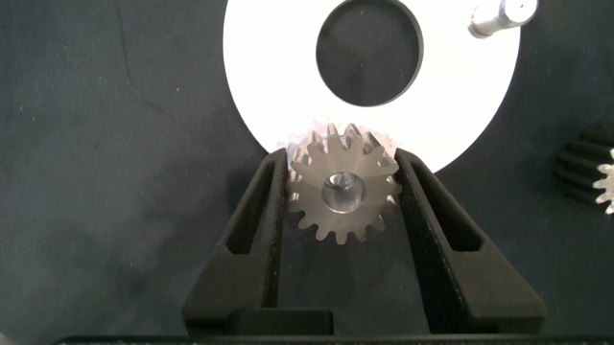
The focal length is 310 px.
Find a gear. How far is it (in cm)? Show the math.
Position in the image: (342, 195)
Edge pixels: (290, 173), (395, 194)
Size in the image = sqrt((395 - 290)^2 + (194 - 173)^2) = 107 px
Actual size ≈ 3.7 cm
Depth = focal length * actual size / size in the image = 310 * 3.7 / 107 = 10.7 cm
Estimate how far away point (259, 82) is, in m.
0.150
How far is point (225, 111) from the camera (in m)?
0.162
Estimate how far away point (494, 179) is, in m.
0.169
